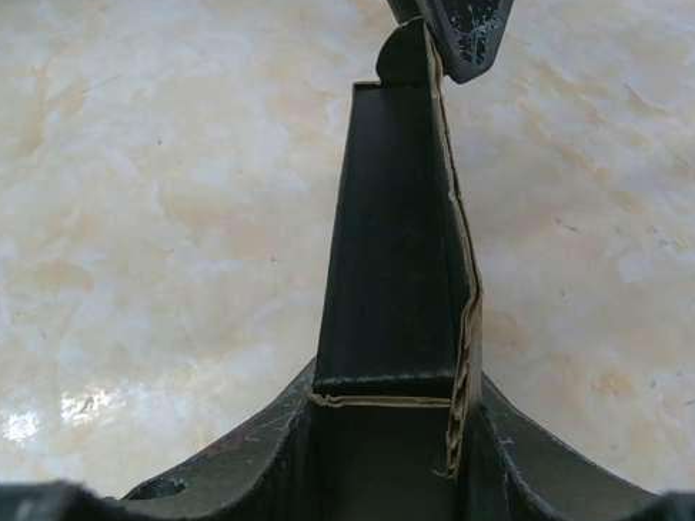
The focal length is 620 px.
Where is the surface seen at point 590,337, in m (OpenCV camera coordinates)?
(0.093, 0.030, 0.228)

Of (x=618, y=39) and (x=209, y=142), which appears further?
(x=618, y=39)

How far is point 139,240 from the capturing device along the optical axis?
25.7 cm

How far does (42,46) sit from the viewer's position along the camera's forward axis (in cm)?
32.3

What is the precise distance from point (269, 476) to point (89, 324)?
0.178m

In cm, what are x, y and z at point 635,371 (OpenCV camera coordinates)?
(10.8, 4.2, 22.0)

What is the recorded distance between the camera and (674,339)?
0.227 metres

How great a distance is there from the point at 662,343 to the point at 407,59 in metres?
0.144

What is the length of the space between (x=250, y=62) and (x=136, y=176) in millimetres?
86

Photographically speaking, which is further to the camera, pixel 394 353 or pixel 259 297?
pixel 259 297

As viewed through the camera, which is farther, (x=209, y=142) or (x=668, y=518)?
(x=209, y=142)

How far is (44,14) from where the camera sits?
33.7cm

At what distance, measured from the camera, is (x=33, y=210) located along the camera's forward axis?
267 millimetres

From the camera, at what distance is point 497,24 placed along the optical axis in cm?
16.6

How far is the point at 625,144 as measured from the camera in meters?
0.284

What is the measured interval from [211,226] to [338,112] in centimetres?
8.4

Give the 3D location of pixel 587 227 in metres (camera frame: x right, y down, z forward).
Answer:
(0.103, -0.014, 0.257)

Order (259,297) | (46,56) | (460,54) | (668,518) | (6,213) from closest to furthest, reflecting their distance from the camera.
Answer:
(668,518)
(460,54)
(259,297)
(6,213)
(46,56)

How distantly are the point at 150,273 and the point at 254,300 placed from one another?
0.140 feet

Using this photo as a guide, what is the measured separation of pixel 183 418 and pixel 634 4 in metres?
0.325

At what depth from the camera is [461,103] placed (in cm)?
29.9

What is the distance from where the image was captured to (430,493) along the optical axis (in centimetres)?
10.5

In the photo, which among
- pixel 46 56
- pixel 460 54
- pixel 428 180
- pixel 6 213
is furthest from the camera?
pixel 46 56
